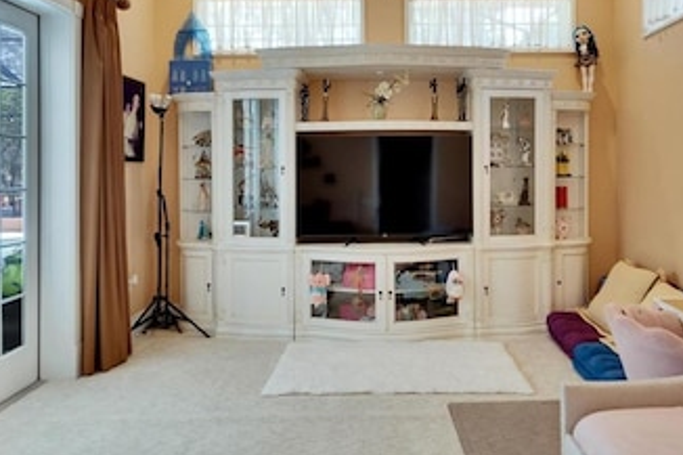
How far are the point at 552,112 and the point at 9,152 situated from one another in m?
3.78

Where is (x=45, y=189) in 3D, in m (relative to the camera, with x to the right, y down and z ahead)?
(-1.84, -0.28, 3.39)

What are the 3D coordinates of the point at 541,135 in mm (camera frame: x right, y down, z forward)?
(1658, -769, 3826)

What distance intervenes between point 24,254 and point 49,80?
3.58 ft

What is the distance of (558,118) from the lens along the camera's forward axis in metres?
4.05

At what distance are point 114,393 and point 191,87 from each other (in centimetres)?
244

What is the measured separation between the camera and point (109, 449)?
8.84 ft

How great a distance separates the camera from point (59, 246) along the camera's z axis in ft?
11.2

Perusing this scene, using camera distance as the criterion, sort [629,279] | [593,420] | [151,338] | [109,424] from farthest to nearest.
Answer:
[151,338] → [629,279] → [109,424] → [593,420]

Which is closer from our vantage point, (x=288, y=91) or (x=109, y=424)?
(x=109, y=424)

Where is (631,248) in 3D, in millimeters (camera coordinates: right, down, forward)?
(2436, 157, 3928)

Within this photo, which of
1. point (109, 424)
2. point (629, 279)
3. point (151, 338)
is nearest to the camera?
point (109, 424)

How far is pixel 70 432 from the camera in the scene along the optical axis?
9.41 ft

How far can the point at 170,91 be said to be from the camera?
4.42 m

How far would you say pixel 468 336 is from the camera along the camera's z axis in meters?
3.98

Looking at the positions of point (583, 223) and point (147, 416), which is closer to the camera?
point (147, 416)

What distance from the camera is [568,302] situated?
410 centimetres

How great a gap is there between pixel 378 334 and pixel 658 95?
2791 mm

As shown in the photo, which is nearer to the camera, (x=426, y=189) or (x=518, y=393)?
(x=518, y=393)

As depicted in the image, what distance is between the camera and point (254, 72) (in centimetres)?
391

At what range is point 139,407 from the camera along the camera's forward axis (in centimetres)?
311

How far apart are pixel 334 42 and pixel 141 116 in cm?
172

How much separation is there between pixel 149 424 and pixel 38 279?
128cm
